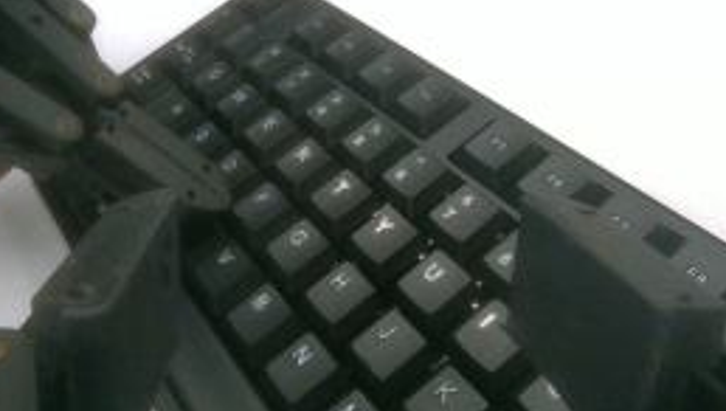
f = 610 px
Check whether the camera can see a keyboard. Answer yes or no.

yes

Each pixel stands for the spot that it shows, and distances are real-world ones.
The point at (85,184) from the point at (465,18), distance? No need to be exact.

approximately 16 centimetres

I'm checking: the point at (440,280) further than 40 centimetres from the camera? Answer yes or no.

no

